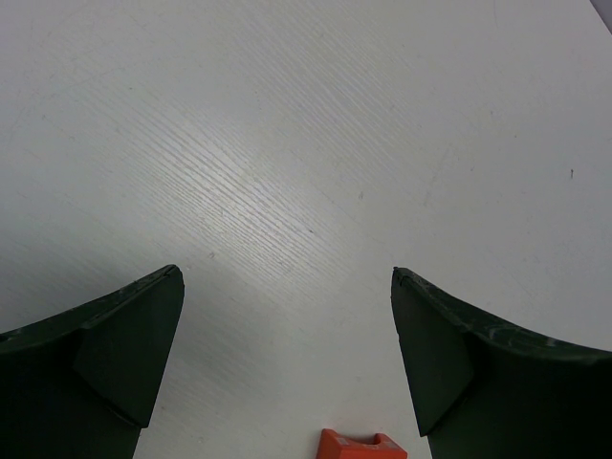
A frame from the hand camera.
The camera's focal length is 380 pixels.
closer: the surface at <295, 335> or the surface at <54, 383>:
the surface at <54, 383>
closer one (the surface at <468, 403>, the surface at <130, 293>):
the surface at <468, 403>
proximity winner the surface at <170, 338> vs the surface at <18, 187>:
the surface at <170, 338>
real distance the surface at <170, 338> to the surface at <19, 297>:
13.6 cm
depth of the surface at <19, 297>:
21.2 cm
